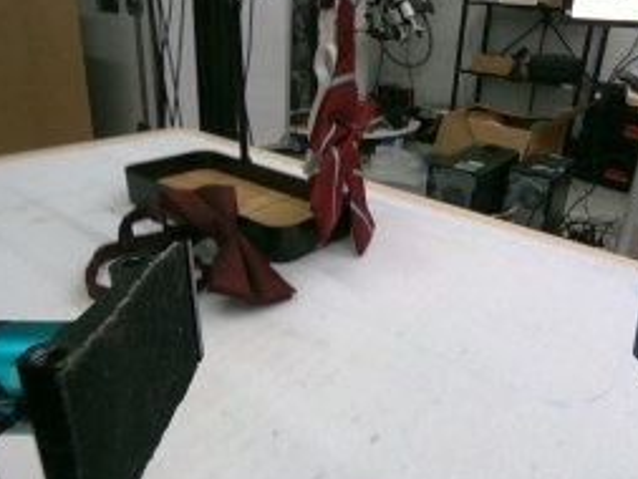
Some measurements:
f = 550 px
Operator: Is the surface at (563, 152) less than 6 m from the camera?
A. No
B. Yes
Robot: B
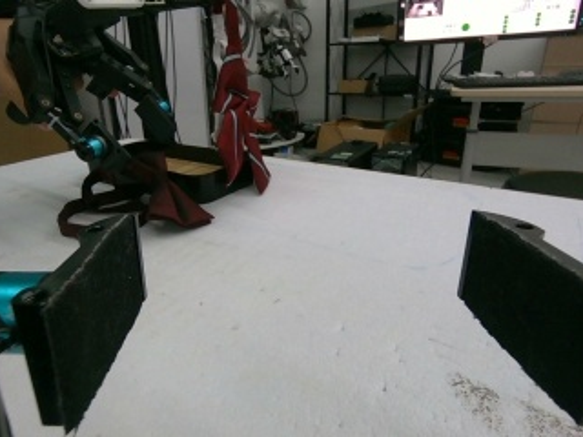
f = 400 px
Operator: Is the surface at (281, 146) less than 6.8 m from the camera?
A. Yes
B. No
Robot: A
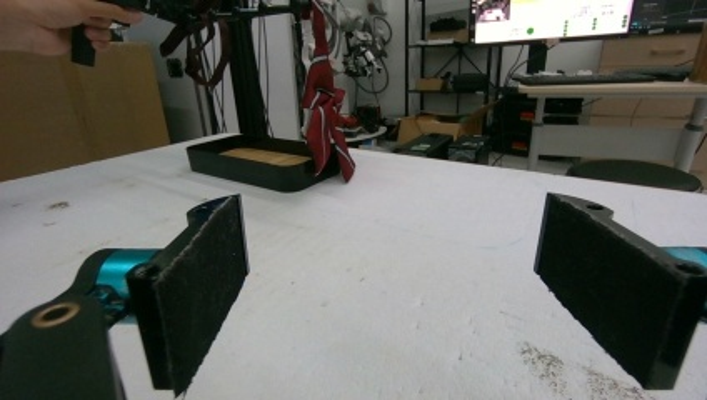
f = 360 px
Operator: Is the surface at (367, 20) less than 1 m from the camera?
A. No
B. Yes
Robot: A
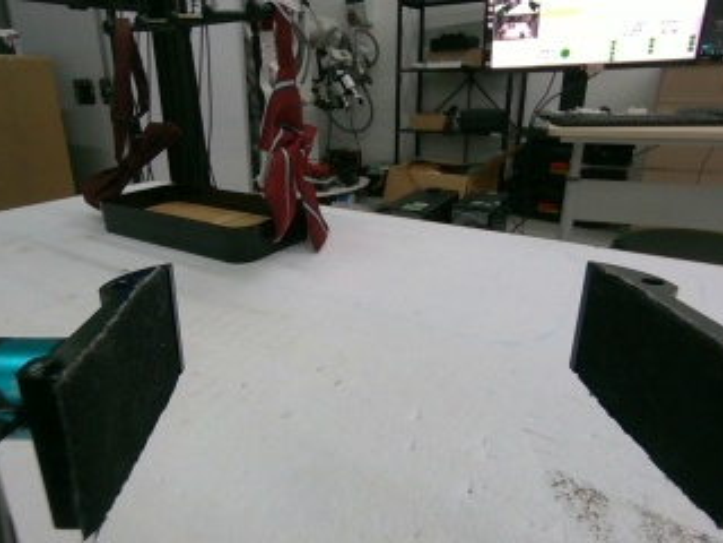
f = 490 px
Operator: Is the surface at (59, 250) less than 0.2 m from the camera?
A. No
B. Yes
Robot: A
